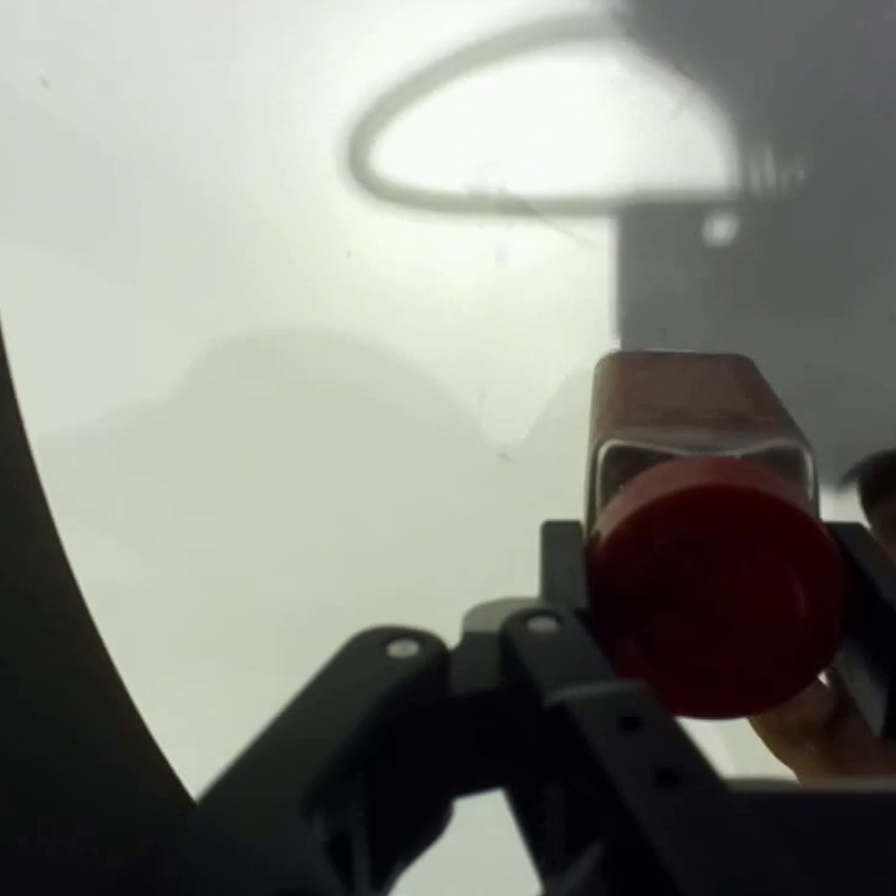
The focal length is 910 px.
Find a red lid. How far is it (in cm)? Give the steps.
Position in the image: (714, 555)
Edges: (717, 458), (717, 717)
Size in pixels = 717 - 458 = 259 px
Actual size ≈ 4.6 cm
Depth = focal length * actual size / size in pixels = 910 * 4.6 / 259 = 16.2 cm
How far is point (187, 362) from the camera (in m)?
0.298
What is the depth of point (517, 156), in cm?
26.0
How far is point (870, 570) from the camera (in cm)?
14.4
